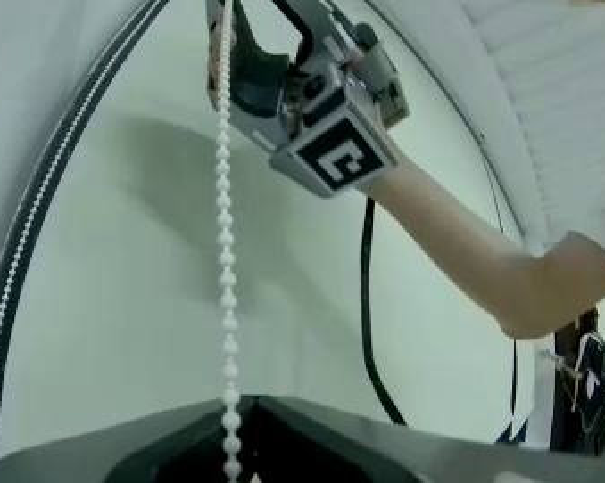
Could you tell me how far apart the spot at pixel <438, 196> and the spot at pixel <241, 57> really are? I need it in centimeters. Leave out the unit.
19.1
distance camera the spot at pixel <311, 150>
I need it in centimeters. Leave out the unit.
17.8
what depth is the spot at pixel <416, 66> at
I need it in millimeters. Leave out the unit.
1019
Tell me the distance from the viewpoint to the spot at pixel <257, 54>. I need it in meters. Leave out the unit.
0.199
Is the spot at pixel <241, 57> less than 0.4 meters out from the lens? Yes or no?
yes
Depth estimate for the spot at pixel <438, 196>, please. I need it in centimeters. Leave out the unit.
22.2
